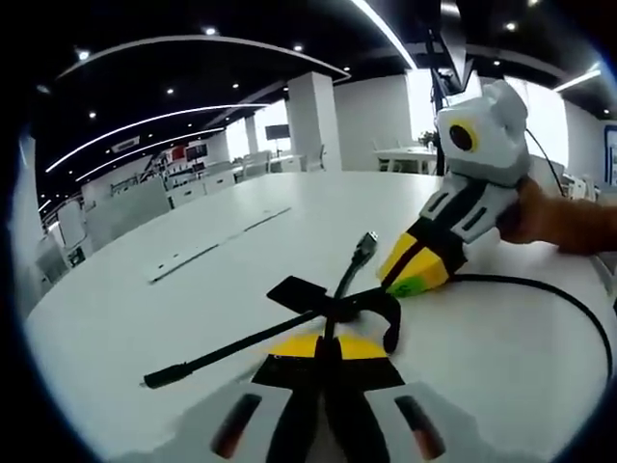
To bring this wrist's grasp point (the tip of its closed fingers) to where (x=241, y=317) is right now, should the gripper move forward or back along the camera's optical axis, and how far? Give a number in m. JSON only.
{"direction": "forward", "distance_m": 0.029}

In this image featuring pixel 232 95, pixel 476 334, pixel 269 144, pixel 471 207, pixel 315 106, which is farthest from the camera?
pixel 269 144

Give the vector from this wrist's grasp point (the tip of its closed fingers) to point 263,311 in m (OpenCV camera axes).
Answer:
(-0.047, 0.011, 0.035)

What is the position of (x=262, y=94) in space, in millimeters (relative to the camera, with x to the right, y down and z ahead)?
(-1663, -4001, 4470)

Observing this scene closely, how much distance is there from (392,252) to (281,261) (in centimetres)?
12.4

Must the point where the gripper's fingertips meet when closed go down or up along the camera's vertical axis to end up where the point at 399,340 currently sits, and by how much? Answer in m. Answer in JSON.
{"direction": "down", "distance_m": 0.018}

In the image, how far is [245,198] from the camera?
576 mm

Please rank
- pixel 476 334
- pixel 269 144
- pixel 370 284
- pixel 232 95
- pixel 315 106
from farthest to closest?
pixel 269 144
pixel 232 95
pixel 315 106
pixel 370 284
pixel 476 334

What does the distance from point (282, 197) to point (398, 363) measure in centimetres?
46.8

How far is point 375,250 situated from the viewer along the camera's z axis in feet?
0.727

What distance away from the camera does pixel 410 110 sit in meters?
3.618

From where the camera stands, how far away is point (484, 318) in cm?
11.1

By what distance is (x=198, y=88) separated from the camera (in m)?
2.823

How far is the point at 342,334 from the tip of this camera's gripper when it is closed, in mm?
24

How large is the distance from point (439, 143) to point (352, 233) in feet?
2.290

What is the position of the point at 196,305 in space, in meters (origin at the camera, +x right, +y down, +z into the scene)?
(-0.127, 0.068, 0.169)

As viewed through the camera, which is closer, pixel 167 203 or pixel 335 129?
pixel 167 203

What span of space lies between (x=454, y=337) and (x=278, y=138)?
4.708m

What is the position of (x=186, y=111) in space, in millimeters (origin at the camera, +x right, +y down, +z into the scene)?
(-3354, -3117, 3458)

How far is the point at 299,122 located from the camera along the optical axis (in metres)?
3.955

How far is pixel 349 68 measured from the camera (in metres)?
3.388

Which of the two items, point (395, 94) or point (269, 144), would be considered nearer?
point (395, 94)

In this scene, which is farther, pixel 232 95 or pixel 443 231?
pixel 232 95

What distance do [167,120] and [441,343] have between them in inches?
254.80

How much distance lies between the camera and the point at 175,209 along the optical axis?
0.659 metres

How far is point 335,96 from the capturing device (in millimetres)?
4557

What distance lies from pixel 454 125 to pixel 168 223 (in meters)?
0.688
